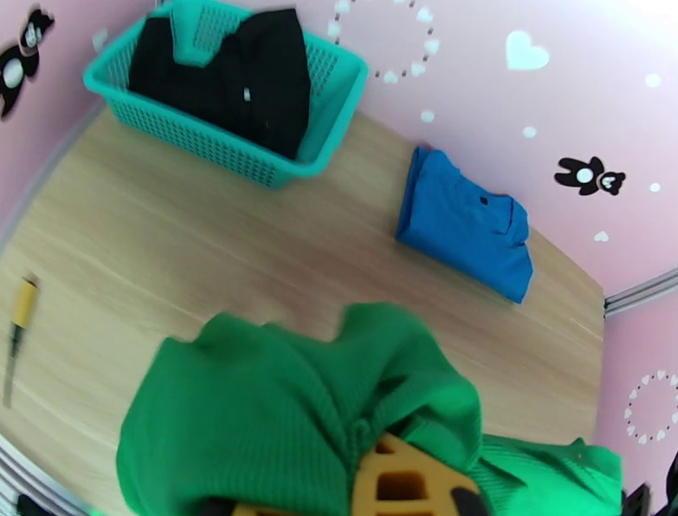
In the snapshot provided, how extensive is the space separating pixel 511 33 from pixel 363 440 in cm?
52.1

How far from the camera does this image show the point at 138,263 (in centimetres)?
38.1

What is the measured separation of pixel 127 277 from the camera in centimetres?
37.0

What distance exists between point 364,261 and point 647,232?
611 millimetres

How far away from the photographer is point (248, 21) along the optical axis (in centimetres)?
44.1

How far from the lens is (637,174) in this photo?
0.453 metres

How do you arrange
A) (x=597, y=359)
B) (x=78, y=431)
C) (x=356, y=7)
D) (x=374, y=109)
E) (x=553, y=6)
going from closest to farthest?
(x=78, y=431), (x=553, y=6), (x=356, y=7), (x=374, y=109), (x=597, y=359)

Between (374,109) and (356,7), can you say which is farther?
(374,109)

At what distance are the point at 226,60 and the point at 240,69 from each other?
32mm

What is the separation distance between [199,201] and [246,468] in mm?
426

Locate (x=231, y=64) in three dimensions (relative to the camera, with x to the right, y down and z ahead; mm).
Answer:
(-161, -290, 469)

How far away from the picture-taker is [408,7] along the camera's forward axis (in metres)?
0.406

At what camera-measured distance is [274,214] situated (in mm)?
468

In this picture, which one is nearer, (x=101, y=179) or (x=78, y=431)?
(x=78, y=431)

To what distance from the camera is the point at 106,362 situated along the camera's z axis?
32.8 centimetres

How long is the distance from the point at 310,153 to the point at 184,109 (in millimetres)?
195

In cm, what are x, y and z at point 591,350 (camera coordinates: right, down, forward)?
(56.0, 20.2, 63.3)

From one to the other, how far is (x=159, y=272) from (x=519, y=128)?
563 mm

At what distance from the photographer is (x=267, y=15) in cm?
43.8

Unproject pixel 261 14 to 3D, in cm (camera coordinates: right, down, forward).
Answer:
(-11.6, -36.5, 44.1)

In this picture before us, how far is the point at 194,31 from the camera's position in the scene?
48.1 centimetres

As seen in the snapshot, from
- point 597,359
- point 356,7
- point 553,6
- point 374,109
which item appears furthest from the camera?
point 597,359

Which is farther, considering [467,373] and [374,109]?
[374,109]
